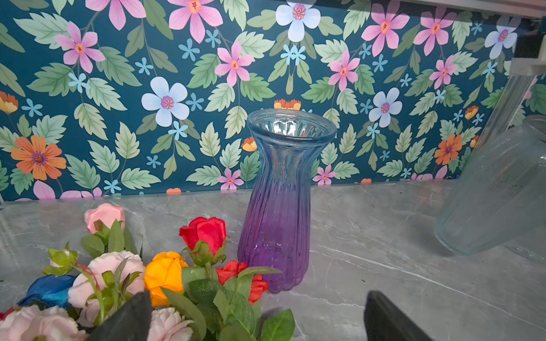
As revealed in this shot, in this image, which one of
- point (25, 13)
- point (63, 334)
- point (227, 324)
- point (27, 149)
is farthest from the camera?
point (27, 149)

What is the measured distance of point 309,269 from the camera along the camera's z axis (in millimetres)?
374

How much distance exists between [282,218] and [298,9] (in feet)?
1.23

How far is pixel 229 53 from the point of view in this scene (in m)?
0.45

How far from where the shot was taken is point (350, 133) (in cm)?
59.4

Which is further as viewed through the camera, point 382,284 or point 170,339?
point 382,284

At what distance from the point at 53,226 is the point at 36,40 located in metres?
0.29

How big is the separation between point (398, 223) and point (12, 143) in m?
0.76

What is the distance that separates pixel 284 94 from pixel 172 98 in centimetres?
23.0

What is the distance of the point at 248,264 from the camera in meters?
0.32

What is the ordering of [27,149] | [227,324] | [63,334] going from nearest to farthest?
1. [63,334]
2. [227,324]
3. [27,149]

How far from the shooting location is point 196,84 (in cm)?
45.4

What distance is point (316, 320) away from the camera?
0.31 m

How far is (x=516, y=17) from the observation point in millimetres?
566

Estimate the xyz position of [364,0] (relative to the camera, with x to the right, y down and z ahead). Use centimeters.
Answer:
(17.7, -30.9, 46.9)

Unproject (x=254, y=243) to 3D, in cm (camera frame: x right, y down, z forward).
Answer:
(-2.6, 9.0, 31.0)

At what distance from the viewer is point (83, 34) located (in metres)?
0.37

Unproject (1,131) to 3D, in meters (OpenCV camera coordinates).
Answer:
(-0.491, -0.066, 0.398)

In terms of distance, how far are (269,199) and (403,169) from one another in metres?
0.56

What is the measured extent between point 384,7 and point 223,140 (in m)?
0.41

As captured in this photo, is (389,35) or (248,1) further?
(389,35)

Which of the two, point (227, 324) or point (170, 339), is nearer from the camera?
point (170, 339)

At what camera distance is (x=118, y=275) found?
25.8 centimetres
